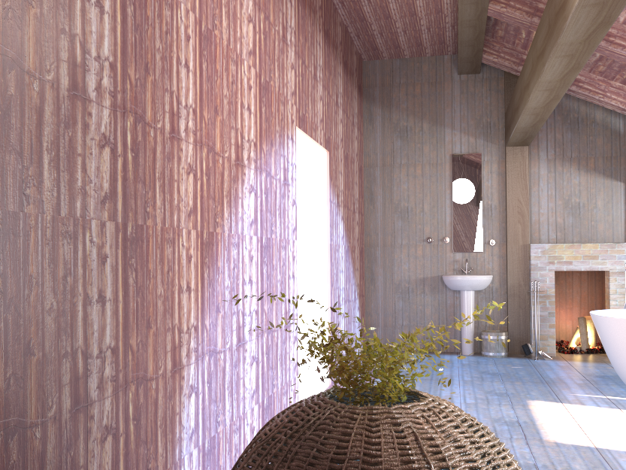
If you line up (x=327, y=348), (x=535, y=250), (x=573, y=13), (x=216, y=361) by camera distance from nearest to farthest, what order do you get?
(x=327, y=348), (x=216, y=361), (x=573, y=13), (x=535, y=250)

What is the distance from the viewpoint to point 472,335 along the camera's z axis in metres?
7.82

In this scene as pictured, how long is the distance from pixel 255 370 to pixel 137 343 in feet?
4.98

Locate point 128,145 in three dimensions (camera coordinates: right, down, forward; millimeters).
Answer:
(-680, -330, 2469)

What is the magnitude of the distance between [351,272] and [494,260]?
6.24 feet

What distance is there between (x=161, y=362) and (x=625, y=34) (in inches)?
196

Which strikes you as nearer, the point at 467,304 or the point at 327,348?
the point at 327,348

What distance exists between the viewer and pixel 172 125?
2850mm

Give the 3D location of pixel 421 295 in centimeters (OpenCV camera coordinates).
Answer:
(133, 75, 819)

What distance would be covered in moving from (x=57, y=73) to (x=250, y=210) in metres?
1.92

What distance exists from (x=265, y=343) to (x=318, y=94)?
254 cm

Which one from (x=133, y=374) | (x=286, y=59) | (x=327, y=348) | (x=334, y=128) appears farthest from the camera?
(x=334, y=128)

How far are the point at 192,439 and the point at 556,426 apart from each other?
106 inches

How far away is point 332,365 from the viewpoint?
1.80 m

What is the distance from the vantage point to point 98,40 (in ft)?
7.46

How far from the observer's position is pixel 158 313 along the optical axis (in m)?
2.68

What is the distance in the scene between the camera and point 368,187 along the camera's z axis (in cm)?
837

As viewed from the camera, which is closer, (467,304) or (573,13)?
(573,13)

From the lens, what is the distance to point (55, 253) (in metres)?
2.00

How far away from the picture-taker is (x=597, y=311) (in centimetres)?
607

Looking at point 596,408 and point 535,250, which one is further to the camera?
point 535,250

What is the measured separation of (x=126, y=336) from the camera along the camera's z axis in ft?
7.93

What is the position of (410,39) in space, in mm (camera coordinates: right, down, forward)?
(1109, -2217, 7630)
